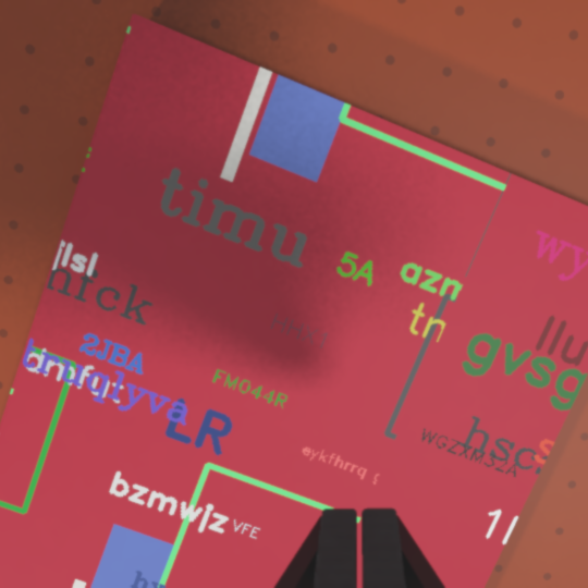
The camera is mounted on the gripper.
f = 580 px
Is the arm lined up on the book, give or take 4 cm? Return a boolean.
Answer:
True
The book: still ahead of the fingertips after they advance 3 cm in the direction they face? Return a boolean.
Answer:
True
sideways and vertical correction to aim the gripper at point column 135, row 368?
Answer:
5.6 cm left and 1.3 cm up
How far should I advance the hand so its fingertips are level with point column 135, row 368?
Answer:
5.1 cm
